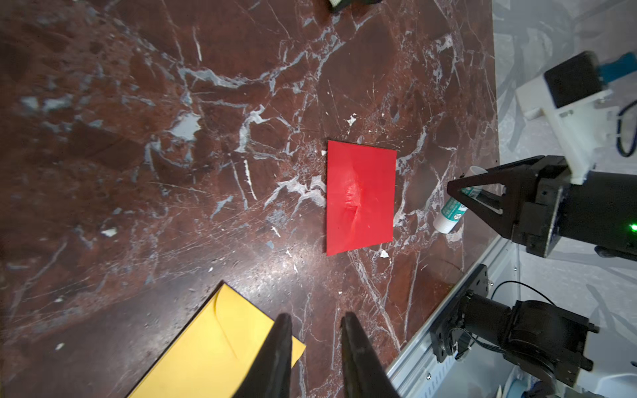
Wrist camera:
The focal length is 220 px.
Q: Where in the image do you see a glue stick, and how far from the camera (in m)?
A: (451, 210), 0.285 m
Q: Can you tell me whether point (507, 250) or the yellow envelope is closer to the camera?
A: The yellow envelope, I think.
